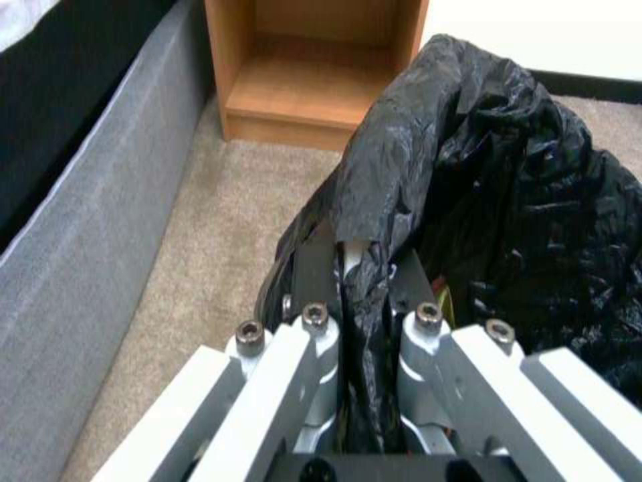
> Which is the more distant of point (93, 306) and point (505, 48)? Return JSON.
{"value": "point (505, 48)"}
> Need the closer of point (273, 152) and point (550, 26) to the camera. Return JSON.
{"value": "point (273, 152)"}
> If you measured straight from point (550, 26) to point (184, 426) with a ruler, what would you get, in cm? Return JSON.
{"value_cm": 108.0}
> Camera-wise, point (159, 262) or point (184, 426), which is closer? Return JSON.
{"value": "point (184, 426)"}
